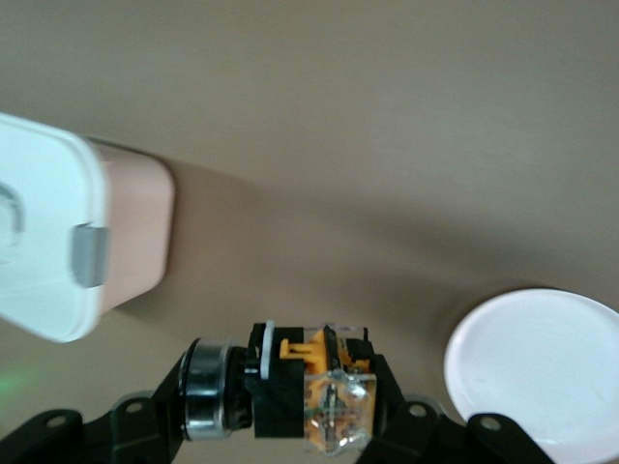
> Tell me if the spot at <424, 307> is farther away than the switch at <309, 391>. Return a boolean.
True
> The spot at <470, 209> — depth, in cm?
Somewhere near 39.0 centimeters.
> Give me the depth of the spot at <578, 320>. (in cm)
Maybe 36.7 centimeters.
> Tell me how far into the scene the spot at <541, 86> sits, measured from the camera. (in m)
0.353 meters, roughly.
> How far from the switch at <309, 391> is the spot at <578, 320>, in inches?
Straight line: 14.2 inches.
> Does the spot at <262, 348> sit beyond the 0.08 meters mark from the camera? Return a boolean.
True
